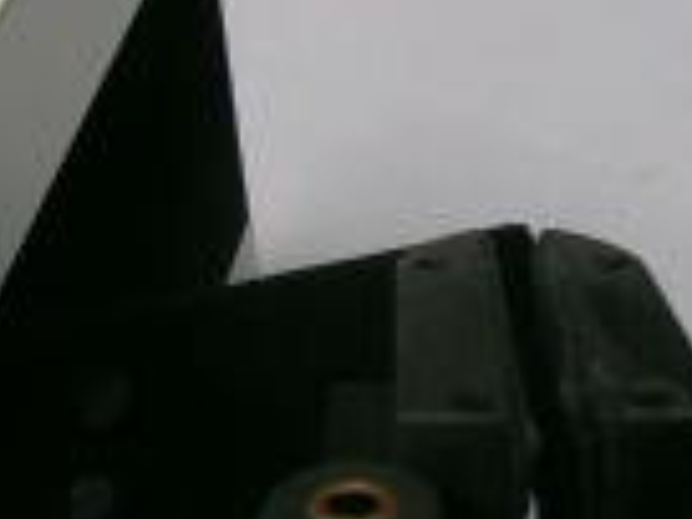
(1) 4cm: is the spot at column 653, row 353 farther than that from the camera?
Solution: yep
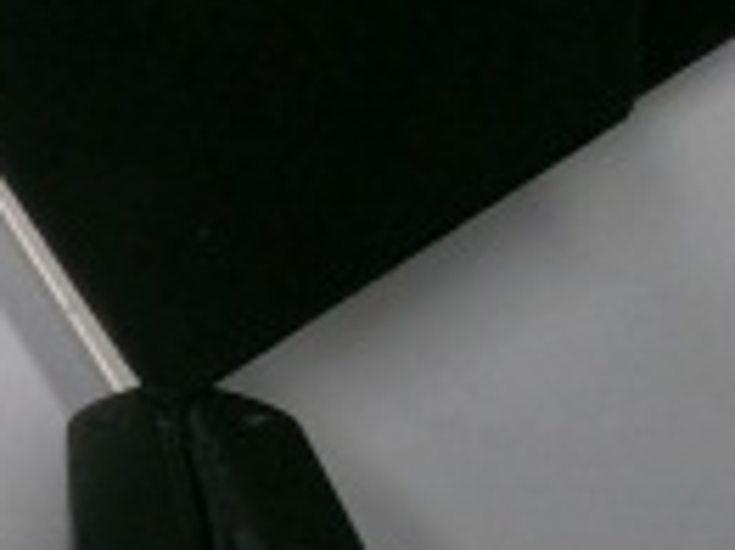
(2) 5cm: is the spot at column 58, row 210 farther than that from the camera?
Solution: yep
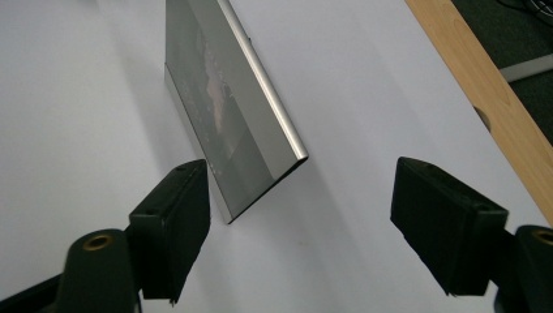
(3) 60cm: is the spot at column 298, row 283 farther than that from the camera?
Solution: nope
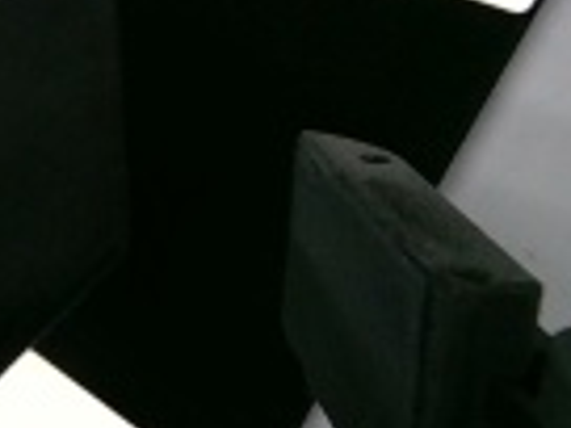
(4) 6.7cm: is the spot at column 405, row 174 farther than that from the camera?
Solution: yep
